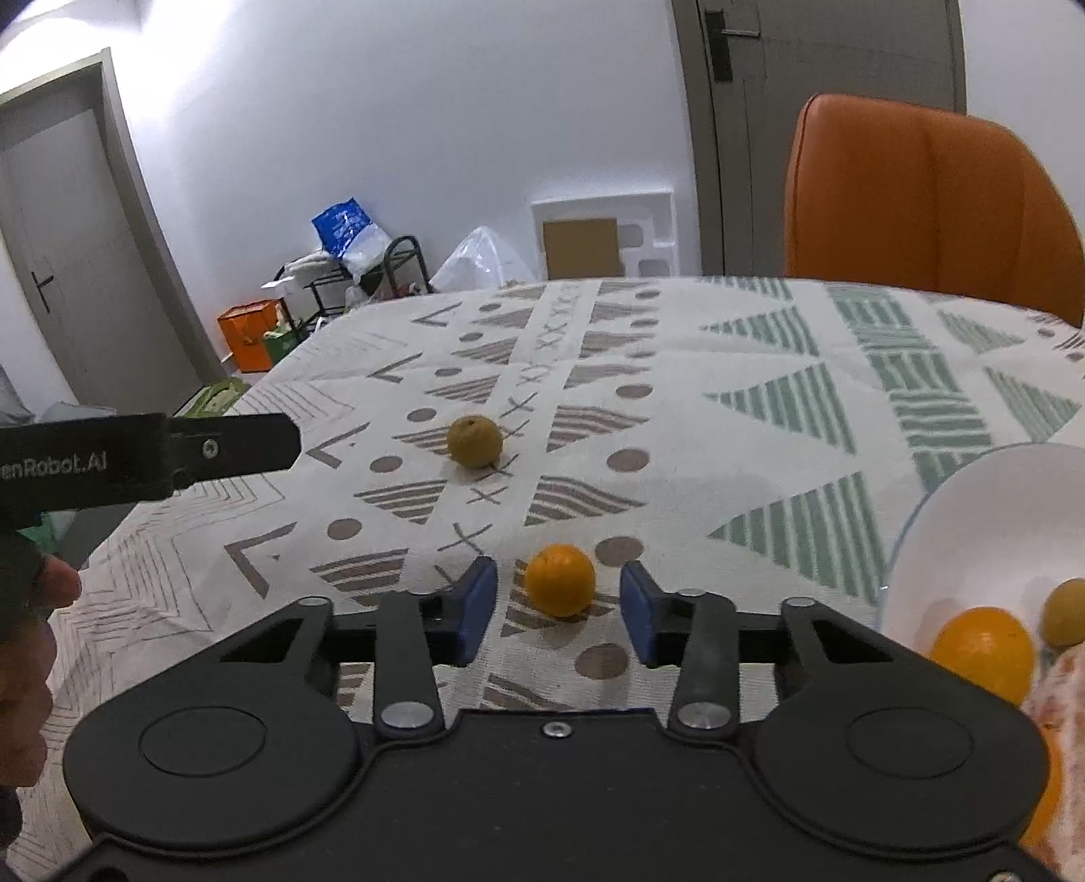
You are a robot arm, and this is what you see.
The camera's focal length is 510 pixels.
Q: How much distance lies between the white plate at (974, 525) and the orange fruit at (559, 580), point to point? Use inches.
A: About 5.9 inches apart.
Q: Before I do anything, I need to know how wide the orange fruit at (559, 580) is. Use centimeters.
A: About 2.4 centimeters, judging by the image.
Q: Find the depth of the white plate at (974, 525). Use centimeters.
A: I'd say 13.0 centimeters.
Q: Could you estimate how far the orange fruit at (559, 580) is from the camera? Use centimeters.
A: That's 16.6 centimeters.
